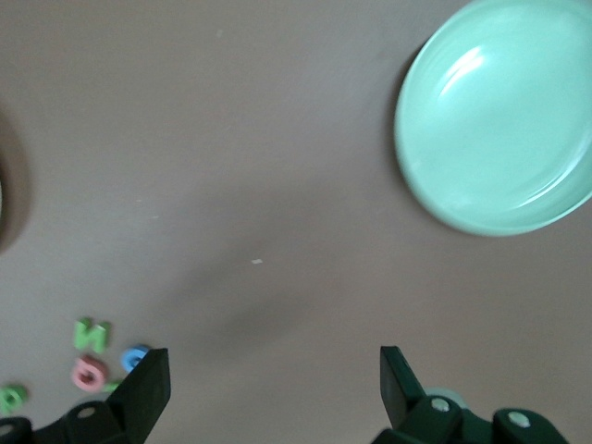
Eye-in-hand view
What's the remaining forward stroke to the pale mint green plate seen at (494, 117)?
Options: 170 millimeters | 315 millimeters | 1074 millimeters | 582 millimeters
170 millimeters

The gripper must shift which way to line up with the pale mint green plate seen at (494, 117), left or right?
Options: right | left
right

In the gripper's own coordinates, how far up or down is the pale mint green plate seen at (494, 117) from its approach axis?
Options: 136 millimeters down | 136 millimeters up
136 millimeters up

